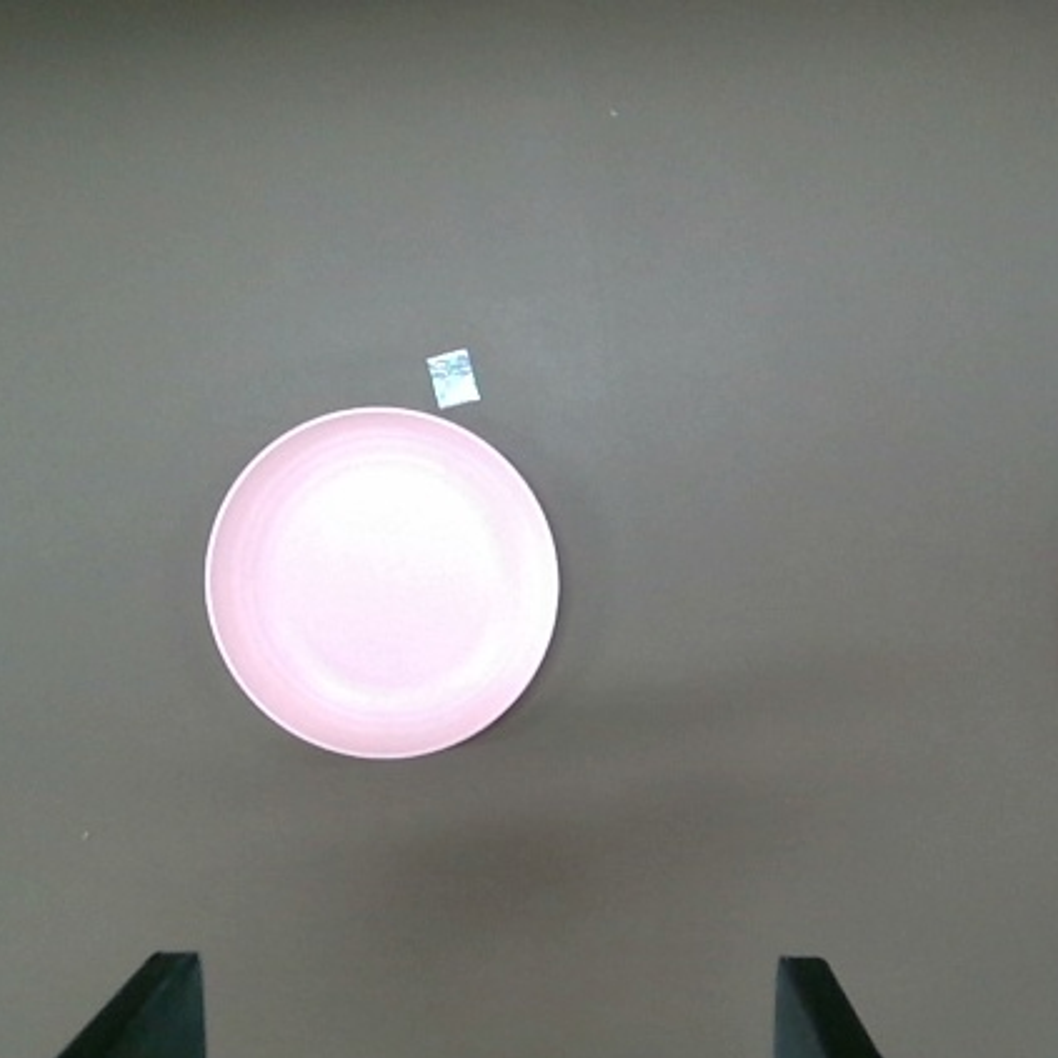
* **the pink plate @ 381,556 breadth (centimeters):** 19.5
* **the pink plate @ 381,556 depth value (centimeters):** 55.4
